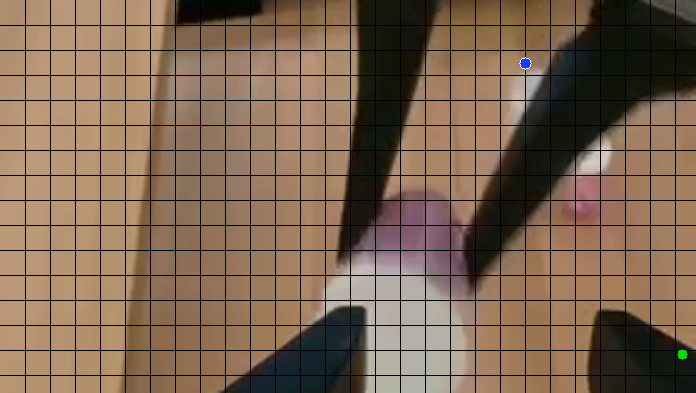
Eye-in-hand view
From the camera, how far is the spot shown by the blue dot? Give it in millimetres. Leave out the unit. 535
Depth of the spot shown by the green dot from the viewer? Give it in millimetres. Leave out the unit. 84
